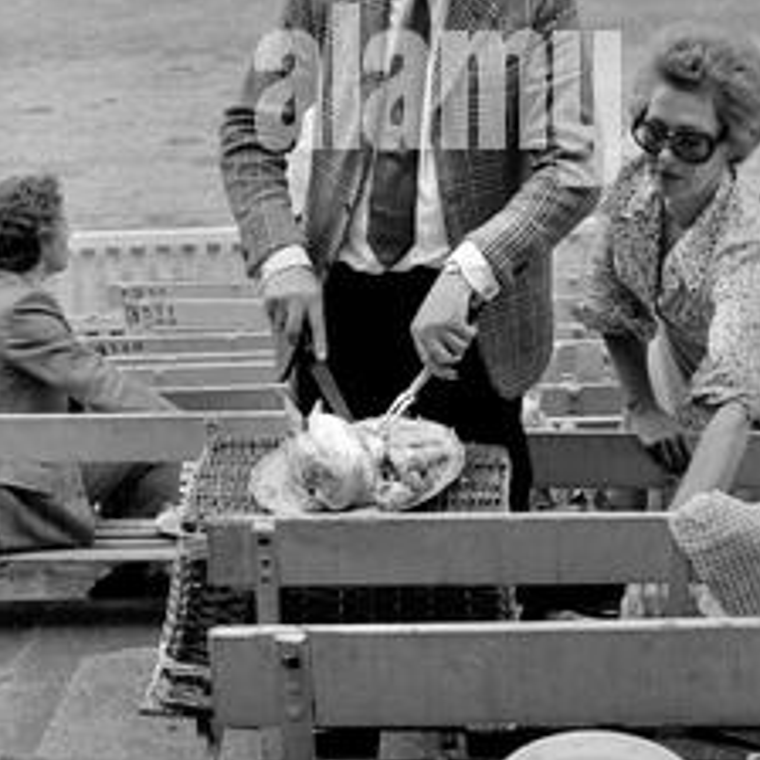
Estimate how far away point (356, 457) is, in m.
3.006
